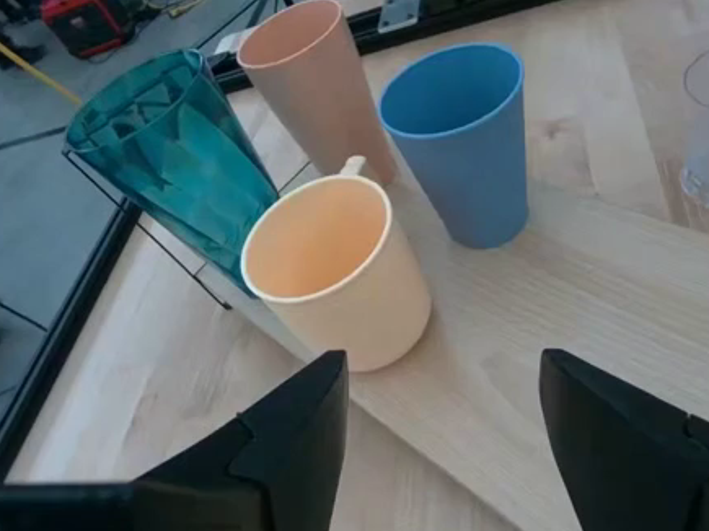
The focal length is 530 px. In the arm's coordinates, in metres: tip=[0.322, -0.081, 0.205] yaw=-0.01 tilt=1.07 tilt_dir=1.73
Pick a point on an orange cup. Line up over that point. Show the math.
Orange cup: at (299, 90)
Where the gripper would land: below the image
Offset right in the image ≈ -0.095 m
Offset up in the image ≈ 0.253 m
Image right, in the arm's axes = (cos(yaw), sin(yaw)) = (cos(-0.01), sin(-0.01)) = (1.000, -0.010)
Image up, in the arm's axes = (-sin(yaw), cos(yaw)) = (0.010, 1.000)
Move = offset right × image right + offset up × image up = -0.095 × (1.000, -0.010) + 0.253 × (0.010, 1.000) = (-0.092, 0.254) m
New position = tip + move = (0.322, -0.081) + (-0.092, 0.254) = (0.230, 0.173) m
Length of the move = √((-0.092)² + 0.254²) = 0.270 m
Lined up to begin with (within 0.02 m)? 0.270 ≥ 0.02, so no
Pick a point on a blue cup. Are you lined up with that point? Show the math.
Blue cup: at (450, 101)
Where the gripper would land: below the image
Offset right in the image ≈ -0.003 m
Offset up in the image ≈ 0.236 m
Image right, in the arm's axes = (cos(yaw), sin(yaw)) = (cos(-0.01), sin(-0.01)) = (1.000, -0.010)
Image up, in the arm's axes = (-sin(yaw), cos(yaw)) = (0.010, 1.000)
Move = offset right × image right + offset up × image up = -0.003 × (1.000, -0.010) + 0.236 × (0.010, 1.000) = (-0.001, 0.236) m
New position = tip + move = (0.322, -0.081) + (-0.001, 0.236) = (0.321, 0.155) m
Length of the move = √((-0.001)² + 0.236²) = 0.236 m
Lined up (within 0.02 m)? 0.236 ≥ 0.02, so no
